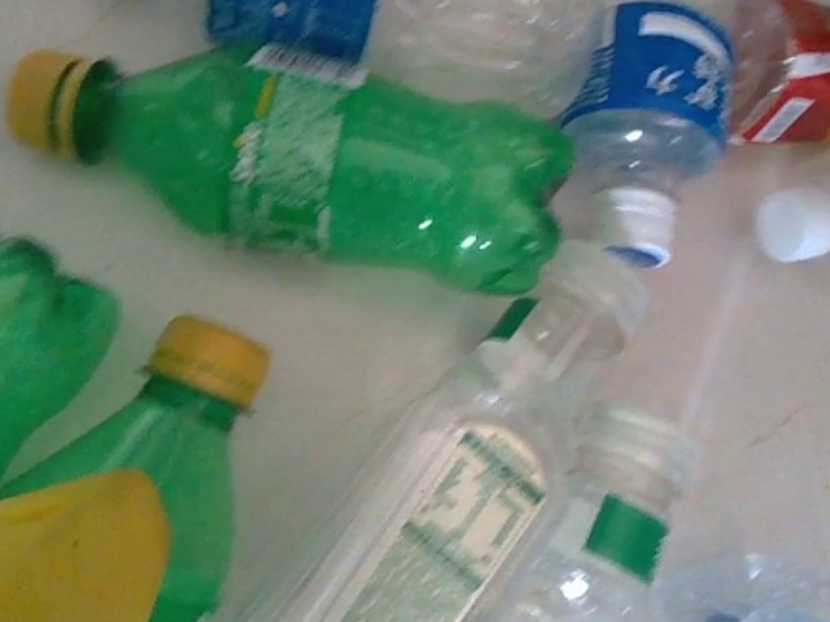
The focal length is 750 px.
### Which of the yellow cap at (211, 358) or the green bottle at (276, 148) would leave more free room in a box after being packed?
the yellow cap

### If a report wrongly lists one of the yellow cap at (211, 358) or the green bottle at (276, 148) as the larger, which one does it list?
the yellow cap

